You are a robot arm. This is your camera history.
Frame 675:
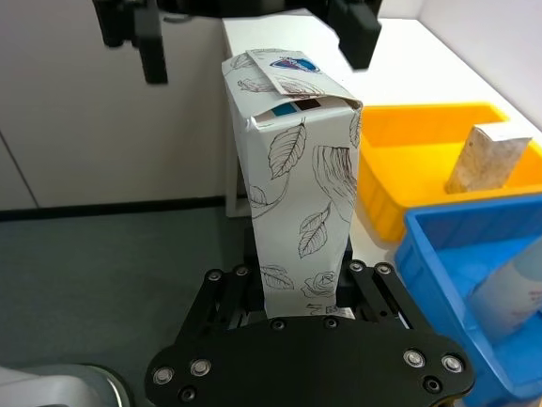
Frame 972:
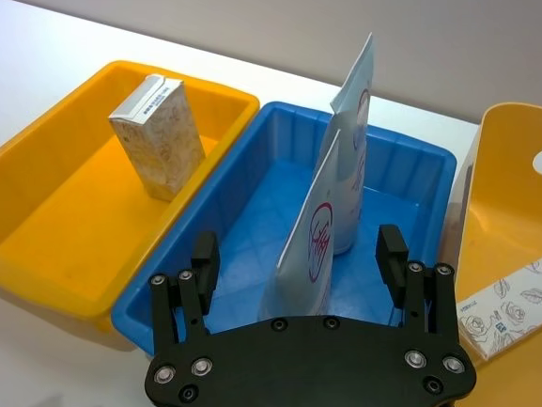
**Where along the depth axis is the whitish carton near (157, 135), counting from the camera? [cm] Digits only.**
28.4

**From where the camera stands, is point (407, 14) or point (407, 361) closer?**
point (407, 361)

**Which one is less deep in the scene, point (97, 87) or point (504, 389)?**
point (504, 389)

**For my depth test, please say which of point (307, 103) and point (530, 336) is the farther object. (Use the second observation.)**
point (307, 103)

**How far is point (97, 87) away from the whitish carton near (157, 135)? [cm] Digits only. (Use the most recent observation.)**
13.6

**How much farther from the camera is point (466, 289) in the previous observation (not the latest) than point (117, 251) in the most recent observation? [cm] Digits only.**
5.7

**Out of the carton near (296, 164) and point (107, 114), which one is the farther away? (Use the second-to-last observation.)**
point (107, 114)

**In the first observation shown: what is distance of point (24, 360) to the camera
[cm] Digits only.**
94.5

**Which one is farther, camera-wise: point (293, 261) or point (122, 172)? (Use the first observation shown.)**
point (122, 172)

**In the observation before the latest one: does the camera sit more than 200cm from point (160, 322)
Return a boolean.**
false

